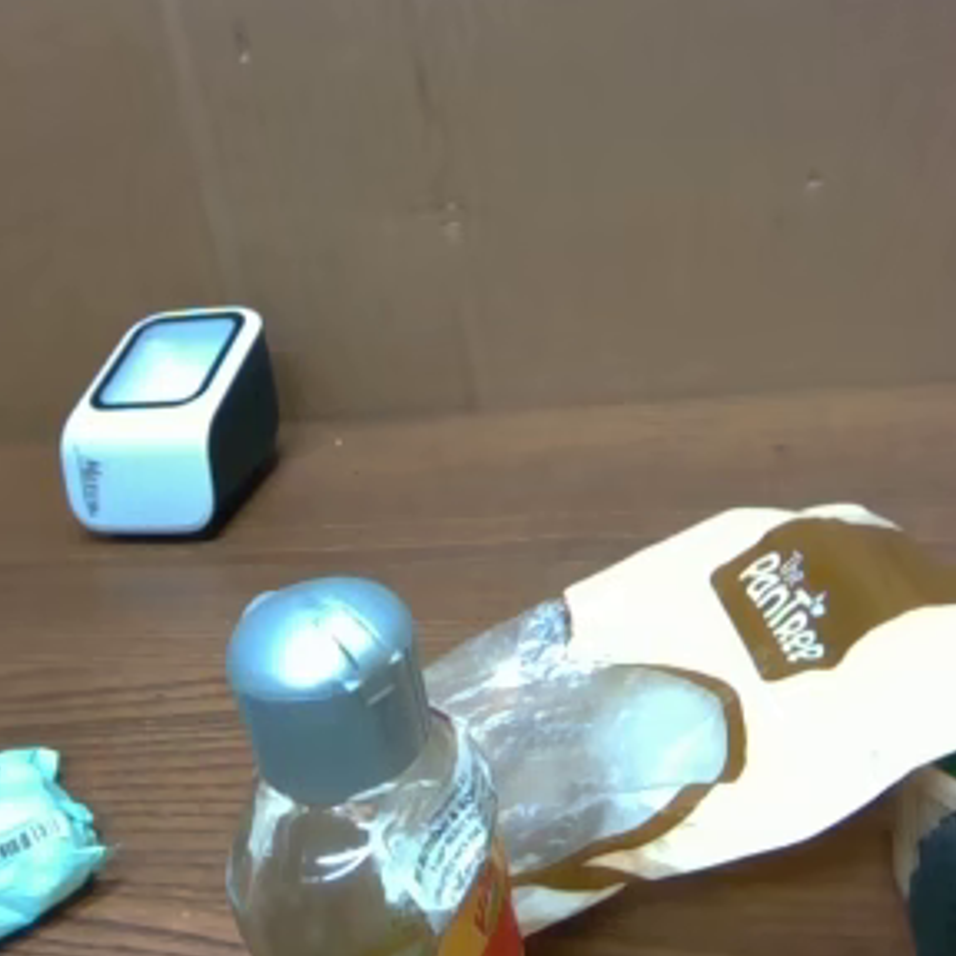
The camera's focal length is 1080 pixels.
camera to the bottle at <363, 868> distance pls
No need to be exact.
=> approximately 7 inches
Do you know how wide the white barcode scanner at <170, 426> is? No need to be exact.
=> approximately 5 inches
